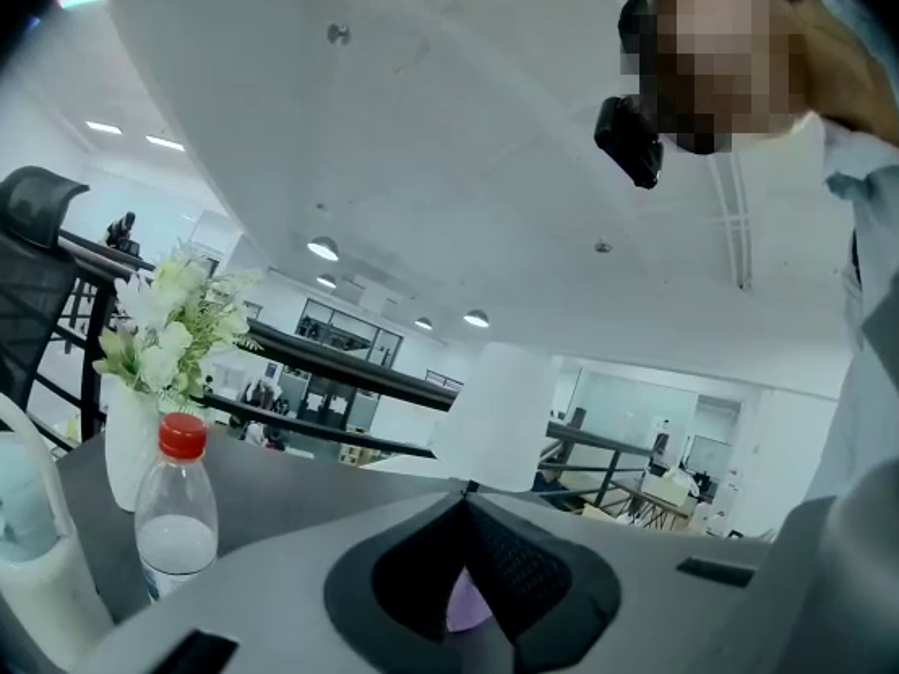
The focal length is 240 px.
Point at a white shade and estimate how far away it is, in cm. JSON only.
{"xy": [489, 439], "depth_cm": 31.1}
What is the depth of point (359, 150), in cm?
246.8
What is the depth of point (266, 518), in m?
0.28
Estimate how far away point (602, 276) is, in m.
3.76
